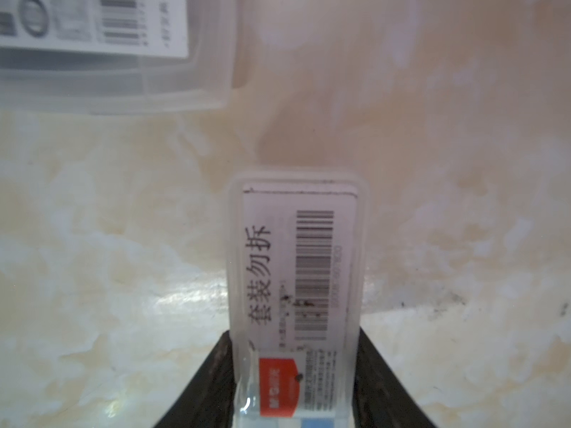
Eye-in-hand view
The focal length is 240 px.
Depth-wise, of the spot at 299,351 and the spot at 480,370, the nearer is the spot at 299,351.
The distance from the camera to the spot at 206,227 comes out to 97mm.
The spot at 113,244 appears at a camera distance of 100mm.
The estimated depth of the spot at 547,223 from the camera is 92mm.
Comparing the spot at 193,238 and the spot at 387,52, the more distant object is the spot at 193,238.
